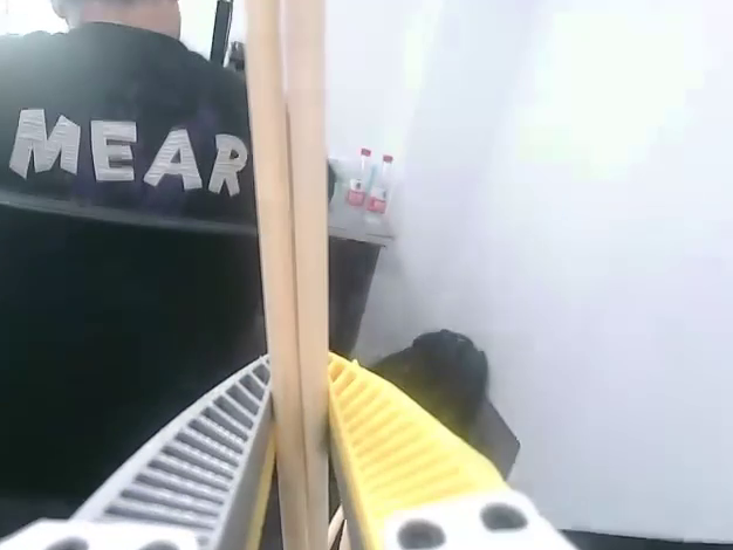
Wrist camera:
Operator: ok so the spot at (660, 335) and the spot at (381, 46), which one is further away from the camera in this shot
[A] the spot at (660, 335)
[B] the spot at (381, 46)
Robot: B
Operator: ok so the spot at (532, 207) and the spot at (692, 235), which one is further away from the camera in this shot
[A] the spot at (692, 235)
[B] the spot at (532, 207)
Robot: B
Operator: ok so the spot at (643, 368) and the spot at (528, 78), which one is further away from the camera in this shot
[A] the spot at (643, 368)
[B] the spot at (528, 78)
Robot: B
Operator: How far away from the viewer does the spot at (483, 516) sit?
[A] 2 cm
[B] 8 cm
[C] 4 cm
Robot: B
